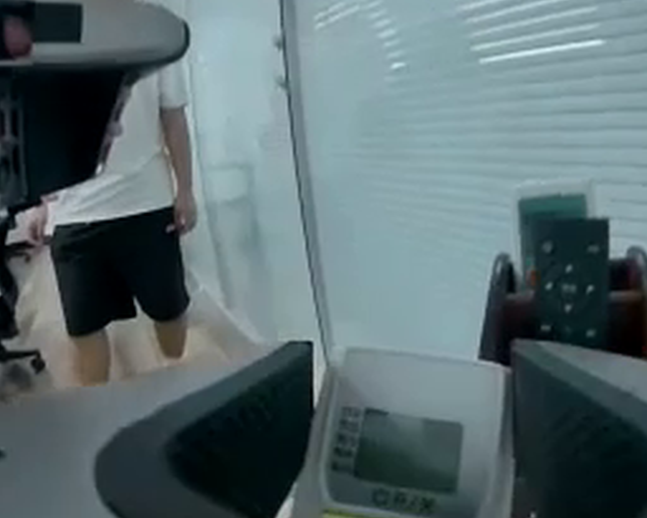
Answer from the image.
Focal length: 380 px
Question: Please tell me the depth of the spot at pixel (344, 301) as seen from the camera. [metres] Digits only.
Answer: 1.057

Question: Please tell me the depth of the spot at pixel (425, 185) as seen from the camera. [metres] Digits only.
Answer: 0.661

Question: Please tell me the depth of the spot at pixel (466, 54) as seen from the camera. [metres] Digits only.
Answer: 0.492

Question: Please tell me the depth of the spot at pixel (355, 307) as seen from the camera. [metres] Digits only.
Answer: 1.017

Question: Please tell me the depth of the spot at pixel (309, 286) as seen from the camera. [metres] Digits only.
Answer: 1.193

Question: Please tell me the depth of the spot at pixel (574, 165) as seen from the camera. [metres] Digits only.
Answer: 0.416

